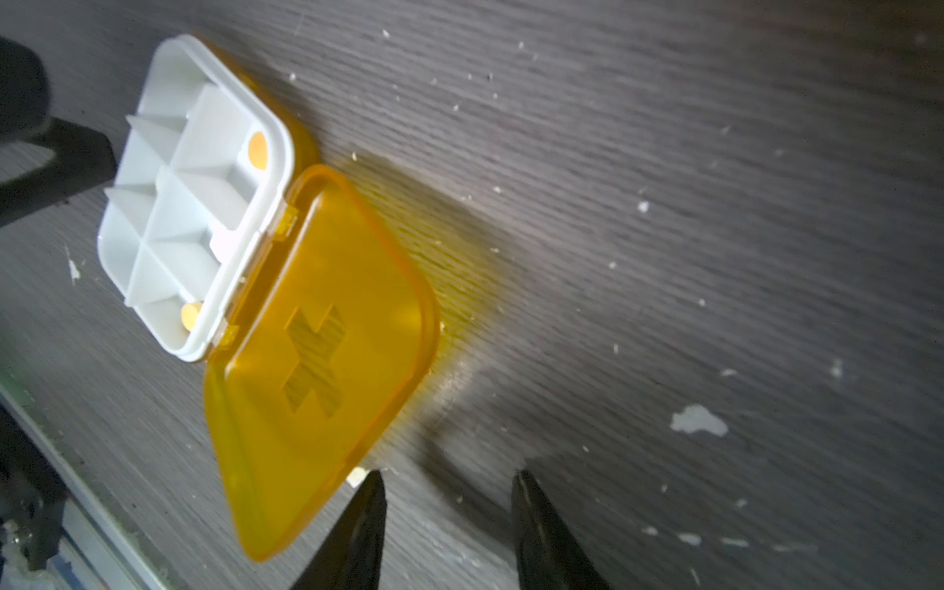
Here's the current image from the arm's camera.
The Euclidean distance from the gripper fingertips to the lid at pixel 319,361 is 5.5 cm.
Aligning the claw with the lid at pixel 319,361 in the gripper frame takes 4.4 cm to the left and 2.5 cm up.
